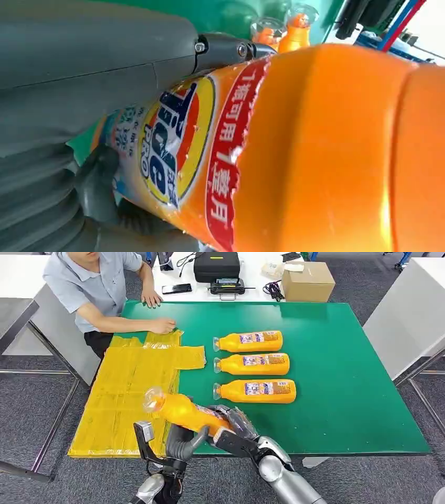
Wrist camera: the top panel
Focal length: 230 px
The depth of the spot at (197, 21) is 30cm.
Measured point to point, the spot at (188, 14) and the spot at (197, 21) are 2cm apart.
The distance between the lens and the spot at (188, 14) is 28cm.
